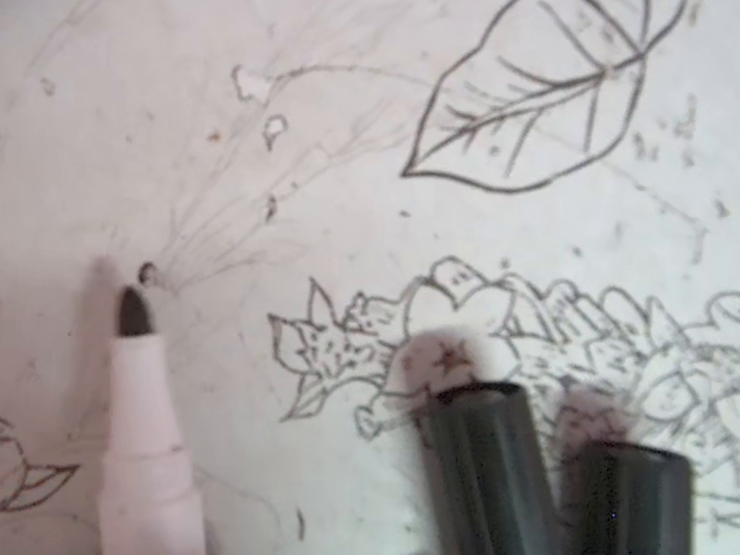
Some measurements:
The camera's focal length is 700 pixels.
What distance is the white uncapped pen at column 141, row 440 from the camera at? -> about 3 inches
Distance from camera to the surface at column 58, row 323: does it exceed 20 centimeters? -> no
